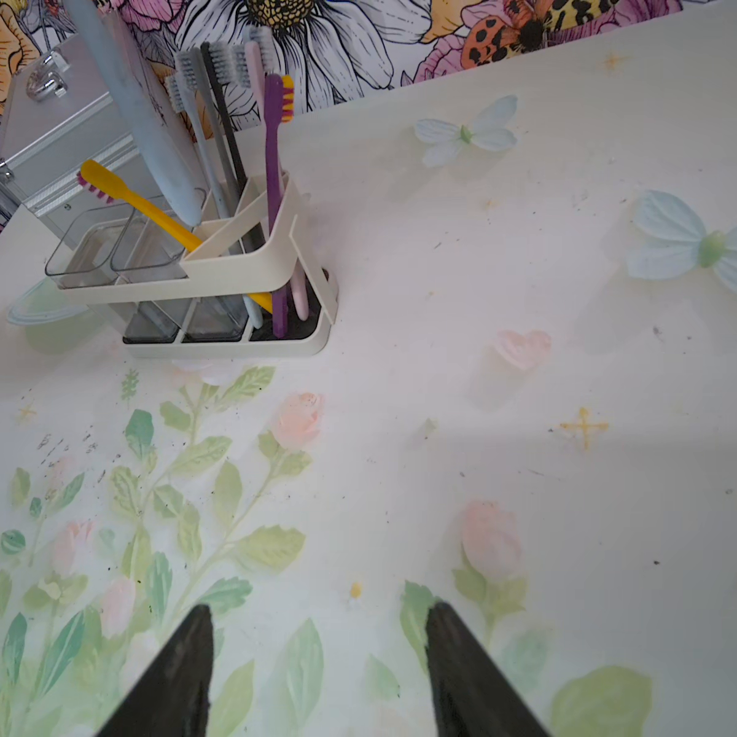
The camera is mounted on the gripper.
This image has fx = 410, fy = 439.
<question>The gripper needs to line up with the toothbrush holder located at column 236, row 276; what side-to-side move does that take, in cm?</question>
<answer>left 6.1</answer>
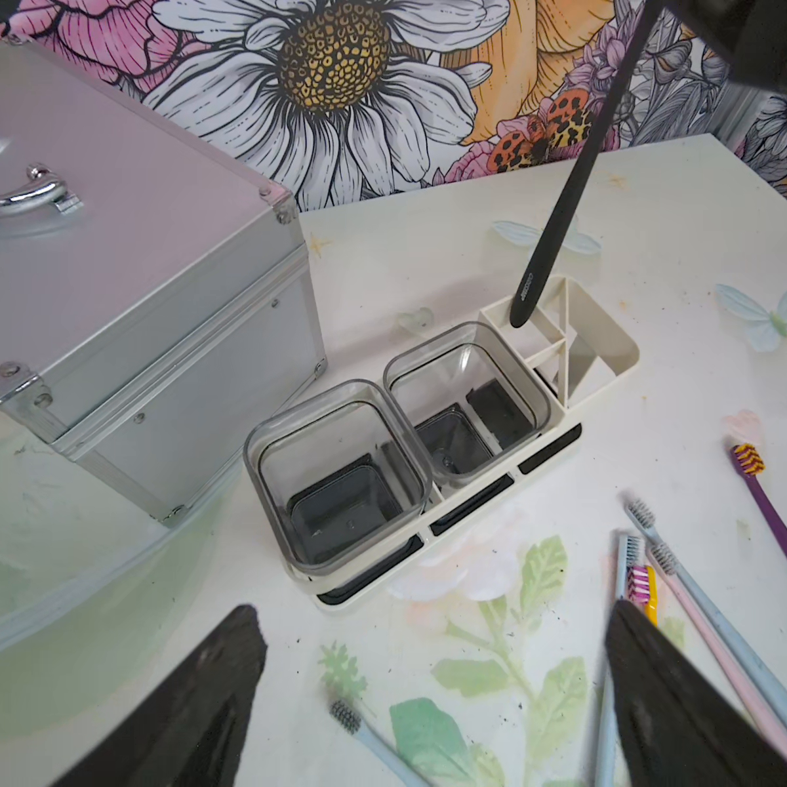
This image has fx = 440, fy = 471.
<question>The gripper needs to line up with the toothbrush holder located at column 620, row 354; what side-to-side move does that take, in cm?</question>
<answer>right 11.3</answer>
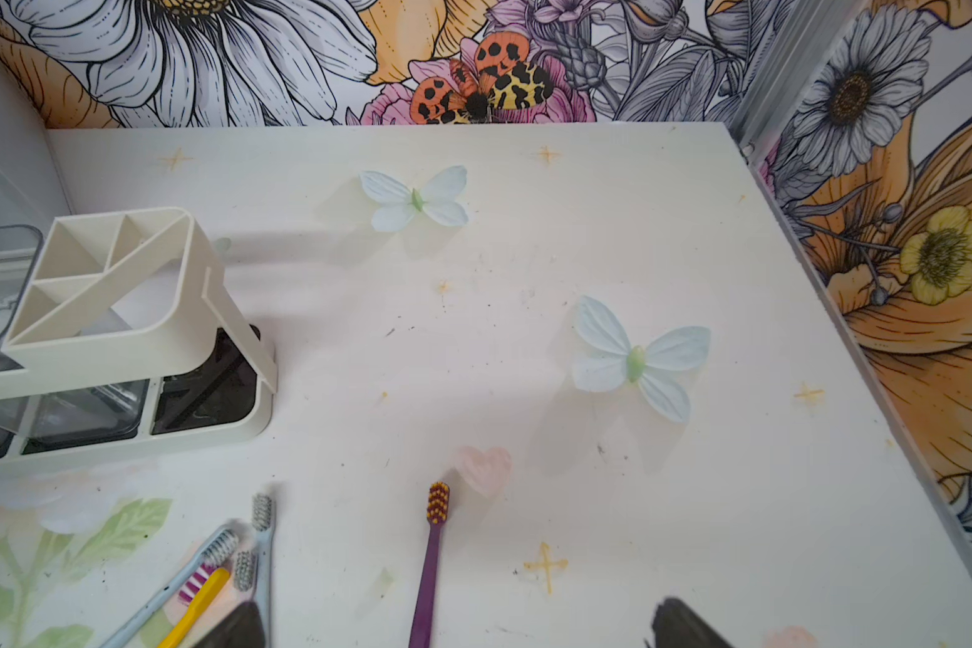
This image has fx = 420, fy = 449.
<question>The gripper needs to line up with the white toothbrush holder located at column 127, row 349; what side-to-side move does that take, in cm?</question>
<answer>left 15.6</answer>
